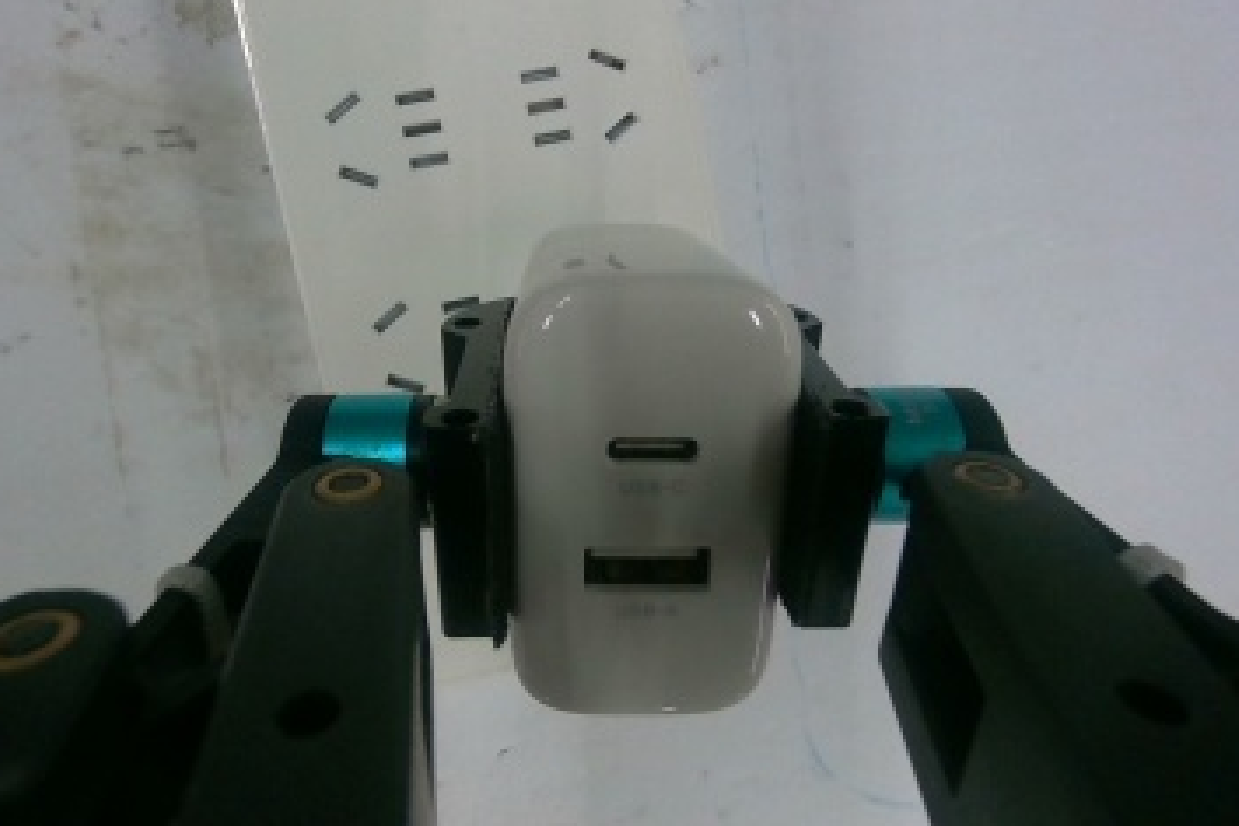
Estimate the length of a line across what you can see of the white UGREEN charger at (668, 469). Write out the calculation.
Physical size: about 3.1 cm
Endpoints: (516, 469), (785, 469)
Size in the image = 785 - 516 = 269 px
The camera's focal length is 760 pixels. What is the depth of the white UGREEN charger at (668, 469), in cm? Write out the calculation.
Depth = focal length * physical size / size in the image = 760 * 3.1 / 269 = 8.8 cm
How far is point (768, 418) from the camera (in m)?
0.085
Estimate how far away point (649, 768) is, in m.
0.193
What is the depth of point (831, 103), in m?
0.190
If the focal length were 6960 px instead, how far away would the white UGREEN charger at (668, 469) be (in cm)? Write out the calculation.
Depth = focal length * physical size / size in the image = 6960 * 3.1 / 269 = 80.2 cm
